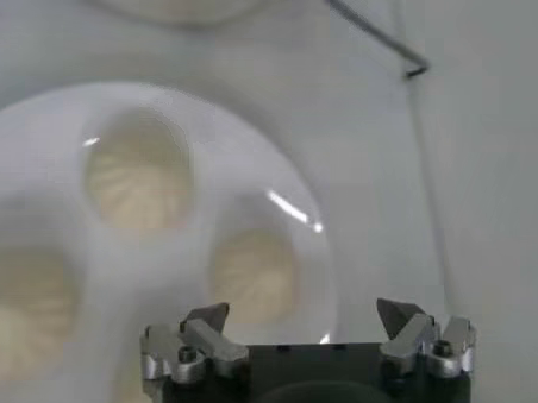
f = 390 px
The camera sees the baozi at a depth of 36 cm.
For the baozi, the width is 8 cm.
